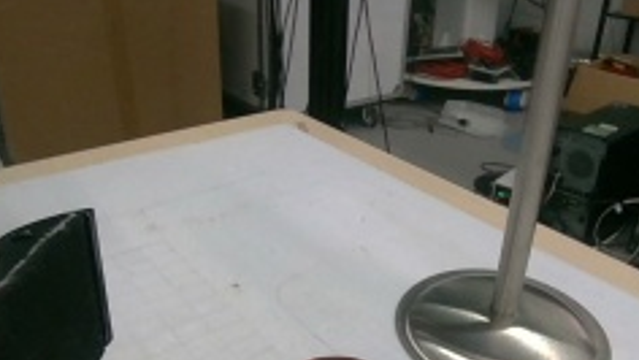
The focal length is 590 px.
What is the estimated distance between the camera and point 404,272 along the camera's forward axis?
0.484 metres

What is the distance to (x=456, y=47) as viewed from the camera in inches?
124.13

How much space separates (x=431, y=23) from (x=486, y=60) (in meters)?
0.438

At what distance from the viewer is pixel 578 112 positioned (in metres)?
2.639

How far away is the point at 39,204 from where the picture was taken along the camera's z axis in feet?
1.935

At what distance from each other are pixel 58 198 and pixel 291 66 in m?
1.455

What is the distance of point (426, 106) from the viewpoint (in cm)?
302.5

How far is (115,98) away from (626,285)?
183.5 cm

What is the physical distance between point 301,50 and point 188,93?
1.648 ft

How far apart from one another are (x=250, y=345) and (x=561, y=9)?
28.4cm

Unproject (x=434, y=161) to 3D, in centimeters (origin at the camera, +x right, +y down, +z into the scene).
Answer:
(46.6, -7.5, 239.2)

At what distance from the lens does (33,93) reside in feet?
6.153

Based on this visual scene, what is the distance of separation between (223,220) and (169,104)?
1642 mm

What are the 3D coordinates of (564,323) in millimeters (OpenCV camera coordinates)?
(174, 102, 412)

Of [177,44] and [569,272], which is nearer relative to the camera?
[569,272]

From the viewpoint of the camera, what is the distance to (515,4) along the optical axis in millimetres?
3387

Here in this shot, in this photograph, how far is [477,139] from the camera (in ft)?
8.556

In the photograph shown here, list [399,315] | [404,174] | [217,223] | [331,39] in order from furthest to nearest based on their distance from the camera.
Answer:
[331,39] → [404,174] → [217,223] → [399,315]

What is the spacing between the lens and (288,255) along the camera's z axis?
0.505m

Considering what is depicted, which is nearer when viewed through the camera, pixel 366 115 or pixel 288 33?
pixel 288 33

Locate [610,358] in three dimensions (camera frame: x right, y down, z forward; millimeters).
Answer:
(195, 120, 387)

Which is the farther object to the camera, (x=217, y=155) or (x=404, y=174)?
(x=217, y=155)

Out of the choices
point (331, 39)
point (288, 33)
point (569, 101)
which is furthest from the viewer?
point (569, 101)
